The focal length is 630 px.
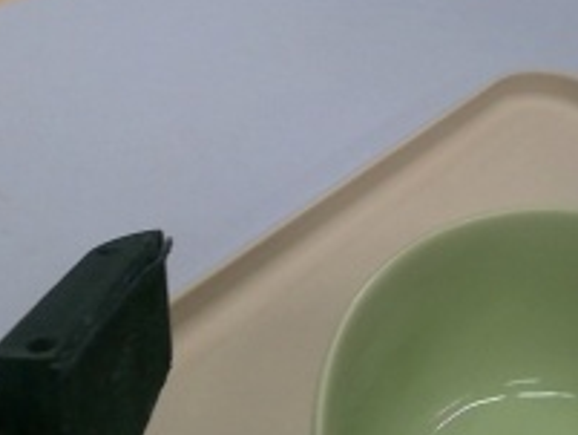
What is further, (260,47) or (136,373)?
(260,47)

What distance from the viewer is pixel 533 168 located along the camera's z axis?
0.849ft

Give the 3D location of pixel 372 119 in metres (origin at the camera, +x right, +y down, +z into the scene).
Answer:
(0.038, -0.044, 0.281)

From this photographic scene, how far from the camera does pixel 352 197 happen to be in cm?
23.6

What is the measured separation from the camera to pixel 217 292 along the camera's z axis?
203mm

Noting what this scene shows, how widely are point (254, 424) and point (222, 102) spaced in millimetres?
158

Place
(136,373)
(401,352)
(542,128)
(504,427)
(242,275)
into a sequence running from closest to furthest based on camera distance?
(136,373)
(401,352)
(504,427)
(242,275)
(542,128)

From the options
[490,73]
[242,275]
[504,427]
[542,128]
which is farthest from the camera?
[490,73]

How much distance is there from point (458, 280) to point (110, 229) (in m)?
0.133

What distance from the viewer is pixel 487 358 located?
0.171m

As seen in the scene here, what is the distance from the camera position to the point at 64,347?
2.58 inches

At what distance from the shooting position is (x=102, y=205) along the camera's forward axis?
239 mm

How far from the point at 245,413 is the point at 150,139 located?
13.3 centimetres

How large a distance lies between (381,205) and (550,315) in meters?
0.089

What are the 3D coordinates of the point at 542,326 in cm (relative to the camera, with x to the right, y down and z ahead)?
(6.9, 3.0, 16.6)

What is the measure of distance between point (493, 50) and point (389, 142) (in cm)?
10.1

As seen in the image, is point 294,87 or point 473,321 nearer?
point 473,321

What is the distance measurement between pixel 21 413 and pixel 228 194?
0.183 meters

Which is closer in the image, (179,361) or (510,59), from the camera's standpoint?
(179,361)

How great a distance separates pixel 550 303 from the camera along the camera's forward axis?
0.162 m

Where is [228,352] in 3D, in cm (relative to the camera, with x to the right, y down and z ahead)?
(-1.8, 4.2, 19.3)

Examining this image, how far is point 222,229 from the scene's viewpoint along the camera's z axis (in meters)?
0.232

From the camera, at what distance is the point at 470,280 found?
0.505ft
